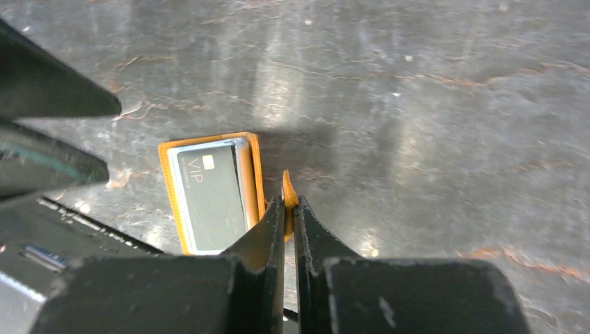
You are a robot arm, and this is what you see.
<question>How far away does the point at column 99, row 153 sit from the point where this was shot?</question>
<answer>0.282 m</answer>
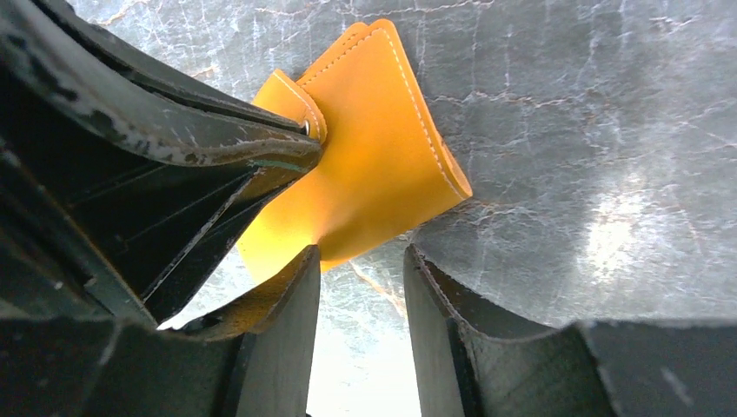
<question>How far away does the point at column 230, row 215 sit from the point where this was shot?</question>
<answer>0.121 m</answer>
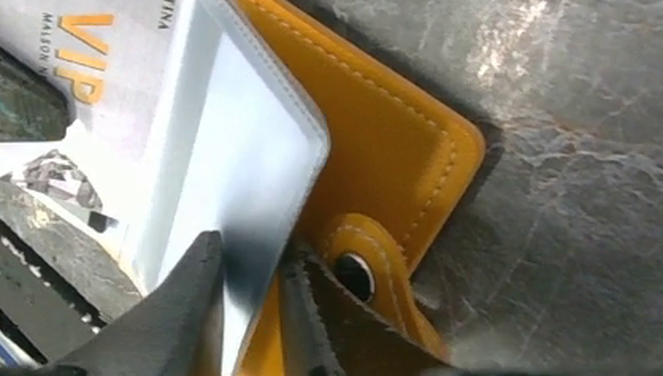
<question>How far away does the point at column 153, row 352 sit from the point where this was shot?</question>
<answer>0.082 m</answer>
